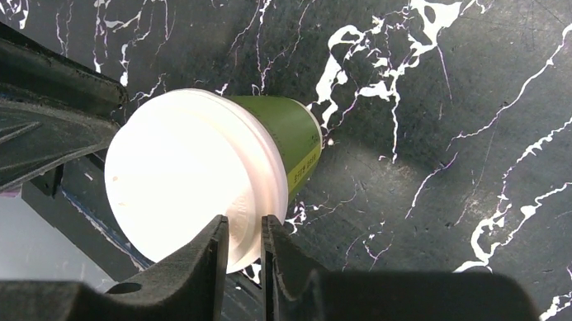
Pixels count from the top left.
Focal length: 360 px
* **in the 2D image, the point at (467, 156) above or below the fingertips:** above
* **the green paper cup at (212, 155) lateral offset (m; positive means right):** -0.012
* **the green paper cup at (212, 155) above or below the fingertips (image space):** above
